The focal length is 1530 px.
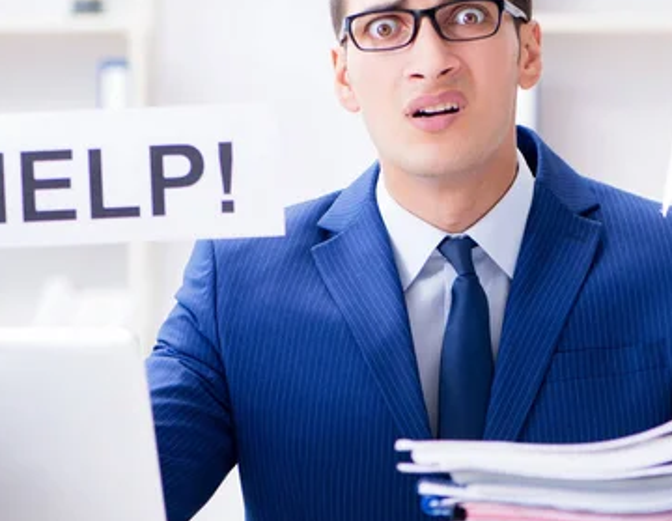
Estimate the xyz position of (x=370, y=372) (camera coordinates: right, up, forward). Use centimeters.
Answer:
(4, -14, 194)

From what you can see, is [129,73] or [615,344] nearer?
[615,344]

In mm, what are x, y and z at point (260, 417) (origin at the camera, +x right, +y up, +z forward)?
(-98, -204, 2002)

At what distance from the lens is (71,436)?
49.8 inches

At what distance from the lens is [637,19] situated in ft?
12.4

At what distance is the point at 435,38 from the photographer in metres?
1.97

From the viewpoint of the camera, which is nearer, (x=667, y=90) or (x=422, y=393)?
(x=422, y=393)

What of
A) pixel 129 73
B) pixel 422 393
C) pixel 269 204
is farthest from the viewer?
pixel 129 73

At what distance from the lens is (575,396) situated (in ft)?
6.31

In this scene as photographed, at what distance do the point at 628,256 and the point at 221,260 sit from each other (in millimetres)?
546

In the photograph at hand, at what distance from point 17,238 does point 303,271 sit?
58cm

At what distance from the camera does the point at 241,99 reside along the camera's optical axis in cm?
406

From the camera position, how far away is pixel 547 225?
2015 mm

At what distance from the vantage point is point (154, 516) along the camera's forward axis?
1265 mm

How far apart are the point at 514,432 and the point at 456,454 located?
758 mm

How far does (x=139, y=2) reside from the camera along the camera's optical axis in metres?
3.95

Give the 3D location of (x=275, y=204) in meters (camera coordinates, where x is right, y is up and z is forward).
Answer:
(-0.06, 0.06, 1.52)

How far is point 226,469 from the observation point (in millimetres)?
2022

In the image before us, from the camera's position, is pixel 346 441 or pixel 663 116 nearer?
pixel 346 441

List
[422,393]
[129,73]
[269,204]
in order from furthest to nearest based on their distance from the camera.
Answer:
[129,73] → [422,393] → [269,204]

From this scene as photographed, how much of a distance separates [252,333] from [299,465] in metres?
0.18

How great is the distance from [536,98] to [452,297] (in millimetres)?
2105

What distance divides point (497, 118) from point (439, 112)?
8cm
